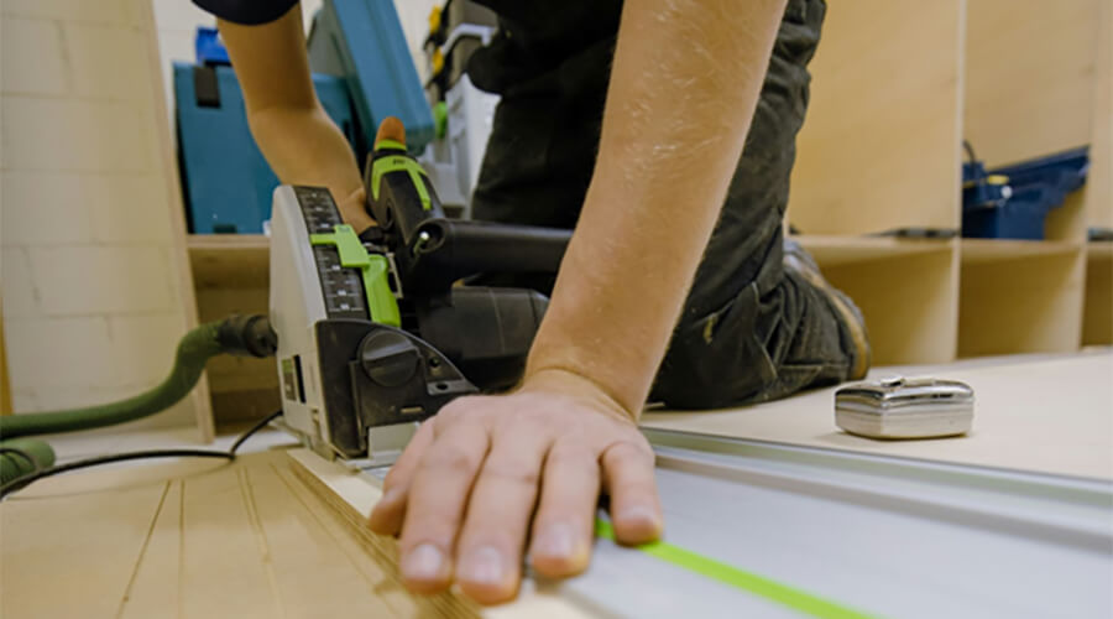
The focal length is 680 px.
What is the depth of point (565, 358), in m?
0.429
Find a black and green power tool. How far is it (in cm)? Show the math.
Pixel: (393, 307)
Edge pixels: (292, 431), (468, 220)
Size in pixels = √((468 − 292)² + (431 − 220)²) = 275 px
Physical size ≈ 23.0 cm
Depth = focal length × physical size / size in pixels = 680 × 23.0 / 275 = 56.9 cm
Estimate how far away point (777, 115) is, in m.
0.796
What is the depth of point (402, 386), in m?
0.544
